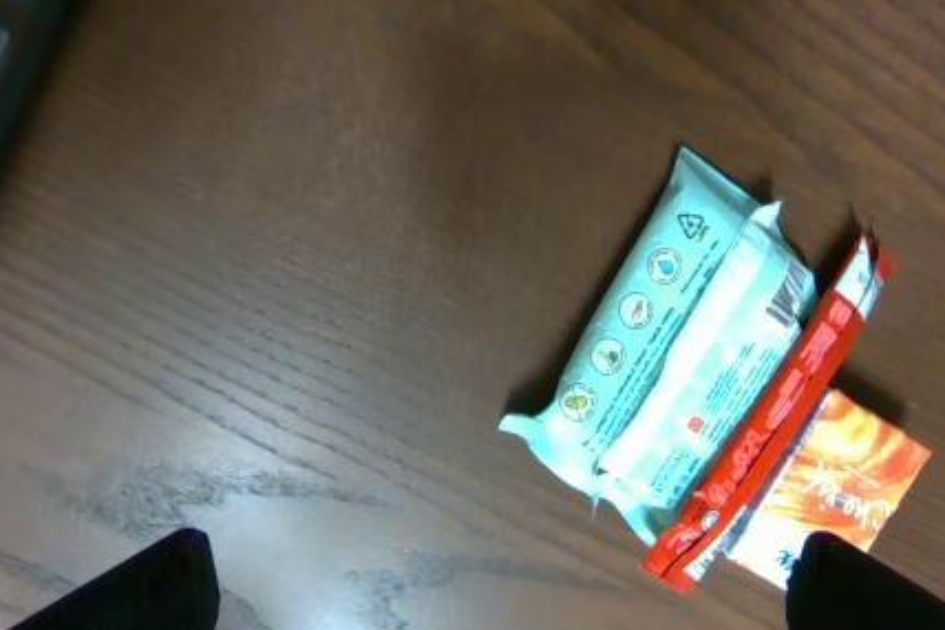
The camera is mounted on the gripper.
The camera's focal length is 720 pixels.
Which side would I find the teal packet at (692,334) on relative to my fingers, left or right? Right for the teal packet at (692,334).
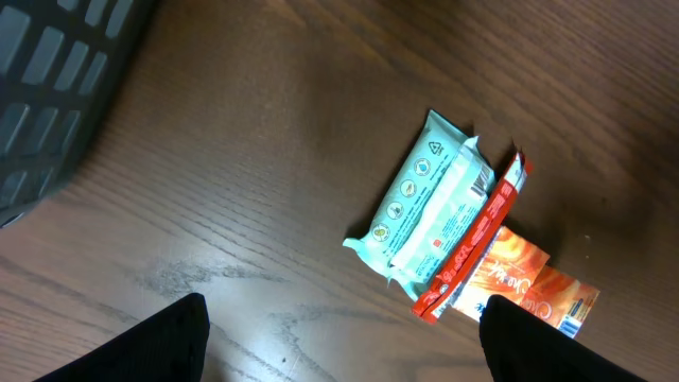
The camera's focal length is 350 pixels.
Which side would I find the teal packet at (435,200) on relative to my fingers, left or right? Right for the teal packet at (435,200).
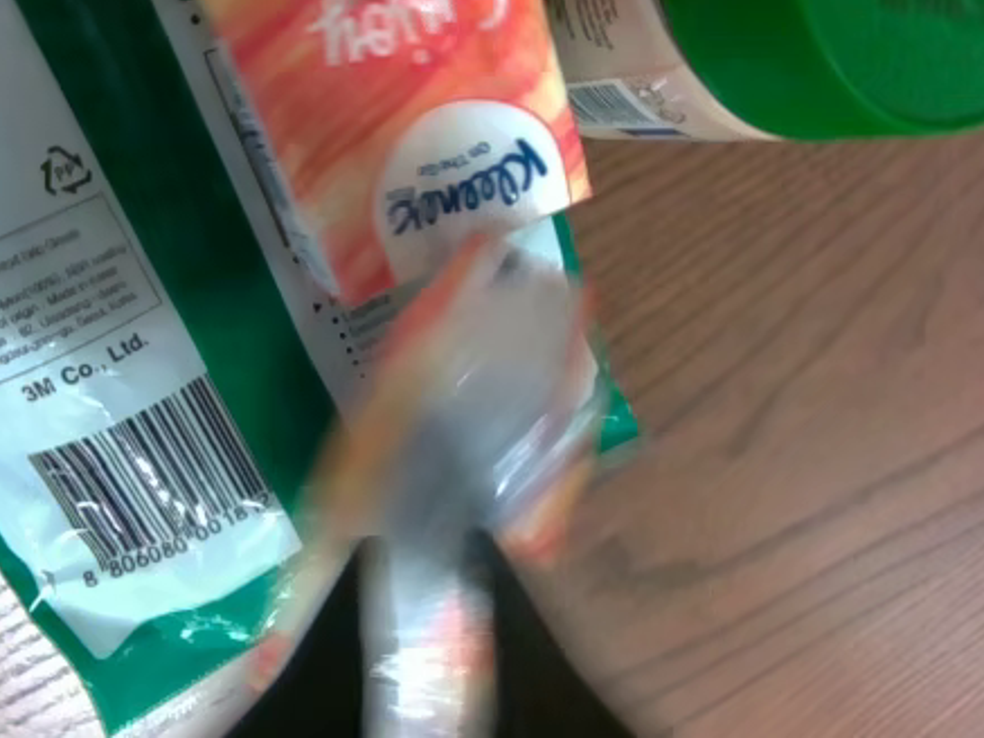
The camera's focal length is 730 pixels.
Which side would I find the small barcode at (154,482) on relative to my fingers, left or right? Left for the small barcode at (154,482).
